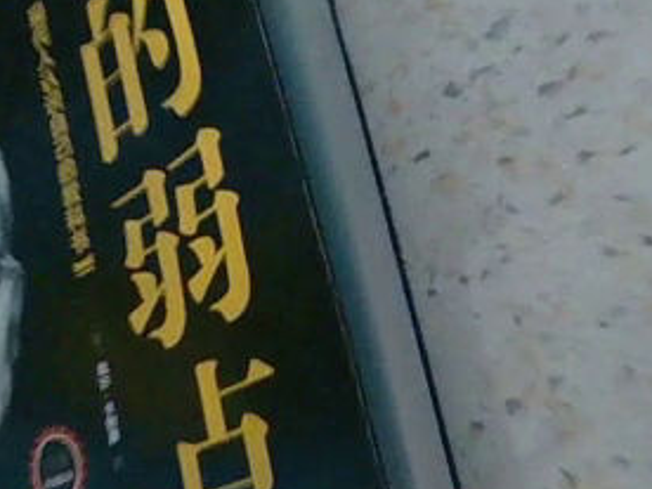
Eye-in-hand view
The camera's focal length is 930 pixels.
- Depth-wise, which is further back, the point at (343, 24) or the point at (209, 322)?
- the point at (343, 24)
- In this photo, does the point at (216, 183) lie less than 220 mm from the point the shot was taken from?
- yes
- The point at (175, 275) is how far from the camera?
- 151 mm
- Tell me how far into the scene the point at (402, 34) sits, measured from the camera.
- 164 mm
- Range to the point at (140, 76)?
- 162 mm
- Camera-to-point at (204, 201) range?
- 149 mm
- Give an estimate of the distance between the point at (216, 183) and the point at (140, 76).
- 28 mm
